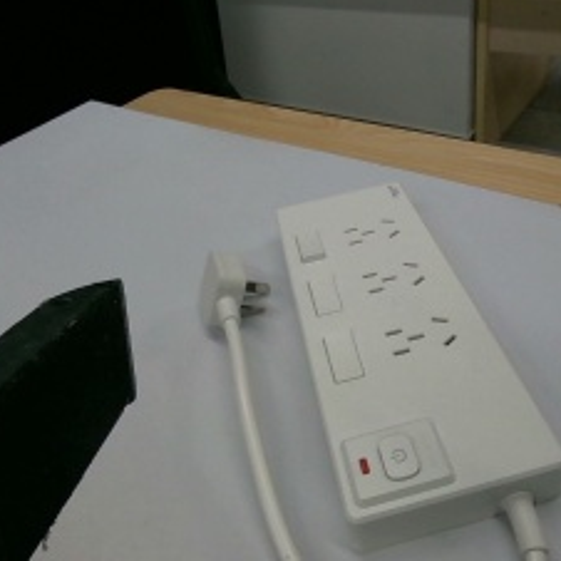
Operator: The white plastic power strip: how wide in centimetres?
Robot: 8.5 centimeters.
Operator: Do you think the white plastic power strip or the plug at pixel 232,294 is closer to the camera?
Robot: The white plastic power strip.
